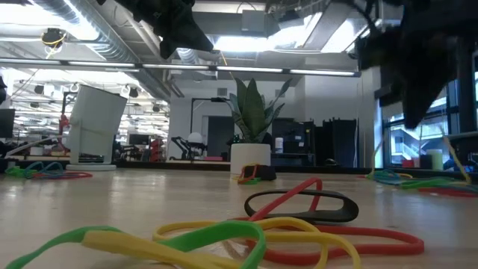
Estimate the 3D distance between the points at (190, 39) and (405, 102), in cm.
34.1
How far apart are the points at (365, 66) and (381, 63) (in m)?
0.02
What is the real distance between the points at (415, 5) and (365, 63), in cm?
8.7
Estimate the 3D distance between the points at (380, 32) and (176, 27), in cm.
30.6
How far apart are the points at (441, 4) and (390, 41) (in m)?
0.07
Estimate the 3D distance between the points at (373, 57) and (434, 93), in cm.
8.9
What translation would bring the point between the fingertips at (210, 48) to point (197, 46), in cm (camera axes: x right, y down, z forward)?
-2.4, -0.1, -0.5
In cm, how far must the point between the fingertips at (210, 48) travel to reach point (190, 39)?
4.2
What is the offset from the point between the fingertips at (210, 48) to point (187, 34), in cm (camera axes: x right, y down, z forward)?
-3.7, -1.4, -2.7
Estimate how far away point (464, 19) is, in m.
0.23
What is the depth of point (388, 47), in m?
0.32
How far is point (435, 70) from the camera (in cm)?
28.4
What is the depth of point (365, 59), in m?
0.34
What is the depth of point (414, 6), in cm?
31.7
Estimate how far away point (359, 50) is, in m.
0.33
